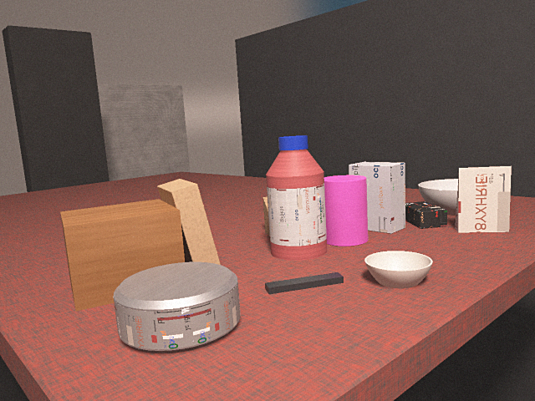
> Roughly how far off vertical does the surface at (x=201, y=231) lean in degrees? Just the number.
0
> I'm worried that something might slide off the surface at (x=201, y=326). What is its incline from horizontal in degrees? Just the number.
90
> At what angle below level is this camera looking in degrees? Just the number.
10
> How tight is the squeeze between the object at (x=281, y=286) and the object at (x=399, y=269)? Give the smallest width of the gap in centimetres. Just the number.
2.1
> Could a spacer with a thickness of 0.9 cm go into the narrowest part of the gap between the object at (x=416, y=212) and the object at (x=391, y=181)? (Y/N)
Y
